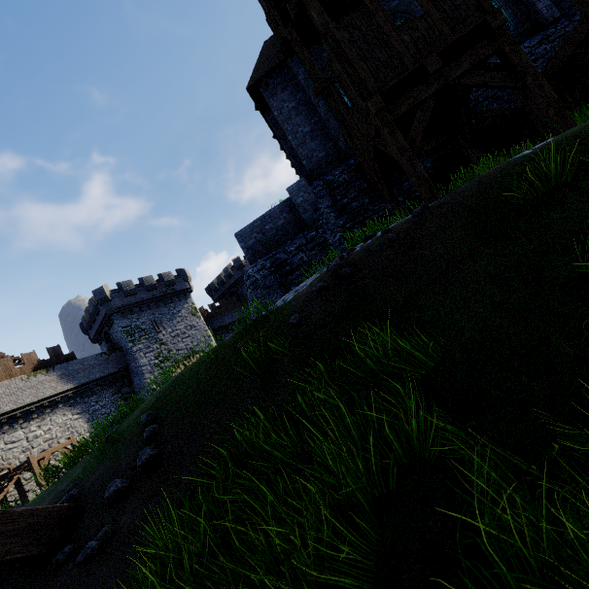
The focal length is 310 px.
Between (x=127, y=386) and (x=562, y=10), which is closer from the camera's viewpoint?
(x=562, y=10)

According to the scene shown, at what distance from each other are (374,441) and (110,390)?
121ft

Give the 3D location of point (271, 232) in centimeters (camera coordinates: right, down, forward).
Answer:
(-109, -298, 1493)

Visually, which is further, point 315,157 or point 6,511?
point 315,157

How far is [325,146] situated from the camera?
15.2 m

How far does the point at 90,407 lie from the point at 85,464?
30298 millimetres

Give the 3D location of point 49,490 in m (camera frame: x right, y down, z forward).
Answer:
(-4.80, 3.82, 5.94)

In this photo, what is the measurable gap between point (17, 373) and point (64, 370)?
341cm

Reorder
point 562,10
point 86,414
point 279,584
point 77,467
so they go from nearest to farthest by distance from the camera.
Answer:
point 279,584 → point 77,467 → point 562,10 → point 86,414

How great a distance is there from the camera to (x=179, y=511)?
3.27 m

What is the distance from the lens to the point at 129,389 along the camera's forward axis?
33.8 m

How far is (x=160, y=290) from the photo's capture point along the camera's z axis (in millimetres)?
38411

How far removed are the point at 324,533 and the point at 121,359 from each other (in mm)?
38042

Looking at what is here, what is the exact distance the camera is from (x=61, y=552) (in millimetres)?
3556

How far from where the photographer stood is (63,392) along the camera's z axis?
2853 centimetres

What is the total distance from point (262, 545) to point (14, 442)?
33.4 metres

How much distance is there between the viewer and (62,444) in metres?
22.6

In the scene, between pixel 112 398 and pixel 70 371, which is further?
pixel 112 398

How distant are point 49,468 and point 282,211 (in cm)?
1225

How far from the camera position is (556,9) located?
12.6 m

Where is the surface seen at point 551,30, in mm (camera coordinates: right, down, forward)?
(10053, -10340, 12529)

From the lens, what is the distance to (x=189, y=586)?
211cm

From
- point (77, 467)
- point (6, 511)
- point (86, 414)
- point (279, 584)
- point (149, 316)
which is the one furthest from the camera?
point (149, 316)
